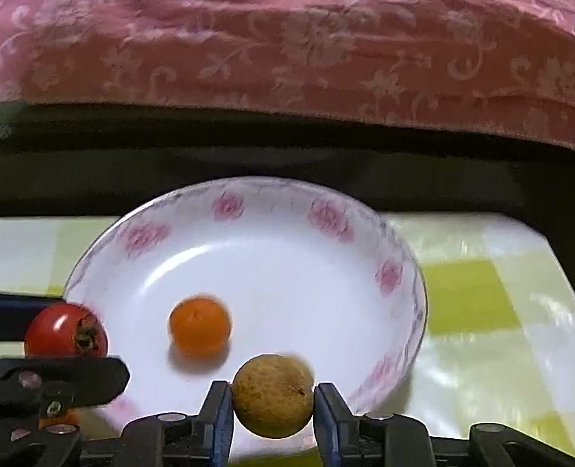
**So how far is the spot at [92, 452] from the spot at [200, 321] (mm)? Digits only.**
151

**Check whether the distance from the camera to the spot at [164, 187] exceeds 190 mm. Reply YES or NO.**
YES

**The spot at [548, 417]: less than 160 mm from camera? Reply YES or NO.**
NO

**camera distance: the spot at [275, 330] less than the spot at [92, 452]? Reply YES or NO.**
NO

**How far does the camera sit from the spot at [256, 324] (mm)? Digits only.**
262

